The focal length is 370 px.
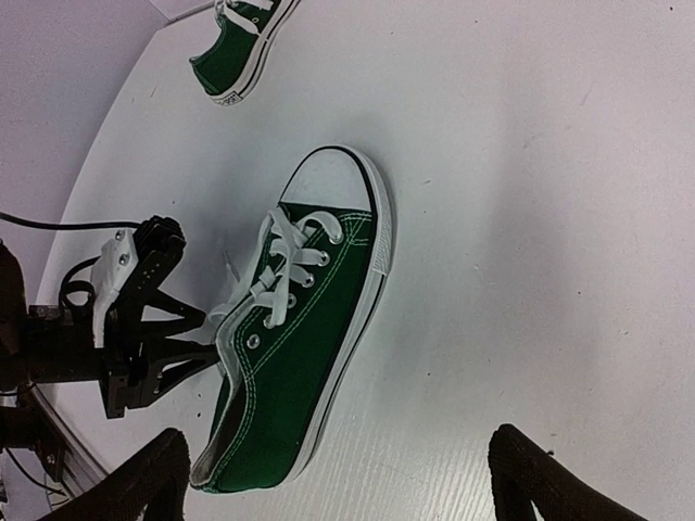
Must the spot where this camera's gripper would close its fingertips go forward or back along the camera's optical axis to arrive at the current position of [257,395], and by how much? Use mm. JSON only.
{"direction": "forward", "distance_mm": 131}

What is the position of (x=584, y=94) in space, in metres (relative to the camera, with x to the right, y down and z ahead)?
(0.194, -0.132, 0.233)

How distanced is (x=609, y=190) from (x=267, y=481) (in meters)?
0.310

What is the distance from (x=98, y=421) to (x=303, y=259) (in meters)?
0.351

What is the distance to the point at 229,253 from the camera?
332 millimetres

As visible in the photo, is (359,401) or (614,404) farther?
(359,401)

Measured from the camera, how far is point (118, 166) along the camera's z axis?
482 millimetres

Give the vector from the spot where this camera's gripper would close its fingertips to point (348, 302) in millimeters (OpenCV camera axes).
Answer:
(3, -25, 146)

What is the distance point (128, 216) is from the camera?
428 mm

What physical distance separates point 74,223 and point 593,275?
67.2cm

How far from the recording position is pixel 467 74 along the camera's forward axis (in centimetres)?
28.2

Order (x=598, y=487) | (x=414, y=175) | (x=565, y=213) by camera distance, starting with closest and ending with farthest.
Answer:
1. (x=598, y=487)
2. (x=565, y=213)
3. (x=414, y=175)

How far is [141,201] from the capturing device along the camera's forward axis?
42.3cm

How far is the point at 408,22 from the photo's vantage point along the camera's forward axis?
32.6 cm

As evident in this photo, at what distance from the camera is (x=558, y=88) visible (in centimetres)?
24.4

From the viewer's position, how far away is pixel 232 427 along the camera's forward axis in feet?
0.708

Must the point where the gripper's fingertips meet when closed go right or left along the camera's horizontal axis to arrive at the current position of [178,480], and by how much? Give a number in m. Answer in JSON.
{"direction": "left", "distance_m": 0.047}

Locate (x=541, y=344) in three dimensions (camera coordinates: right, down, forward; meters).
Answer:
(0.126, 0.052, 0.207)

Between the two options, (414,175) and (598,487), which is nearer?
(598,487)

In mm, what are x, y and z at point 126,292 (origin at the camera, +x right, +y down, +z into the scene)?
(-137, 20, 214)

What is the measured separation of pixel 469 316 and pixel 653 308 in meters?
0.127

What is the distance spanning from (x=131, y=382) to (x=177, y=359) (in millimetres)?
39

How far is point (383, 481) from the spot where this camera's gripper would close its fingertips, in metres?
0.163

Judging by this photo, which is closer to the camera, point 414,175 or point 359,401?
point 359,401

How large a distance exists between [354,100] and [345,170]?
0.109m

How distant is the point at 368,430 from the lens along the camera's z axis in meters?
0.237

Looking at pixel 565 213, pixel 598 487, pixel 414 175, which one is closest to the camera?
pixel 598 487
